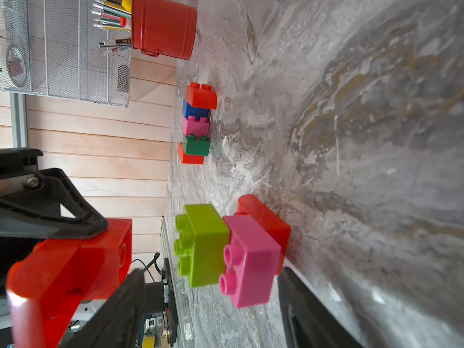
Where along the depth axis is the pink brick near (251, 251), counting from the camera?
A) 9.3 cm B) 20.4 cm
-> A
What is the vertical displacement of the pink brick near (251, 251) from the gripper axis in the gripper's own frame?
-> up by 1.3 cm
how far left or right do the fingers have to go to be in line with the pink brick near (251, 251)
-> right by 1.7 cm
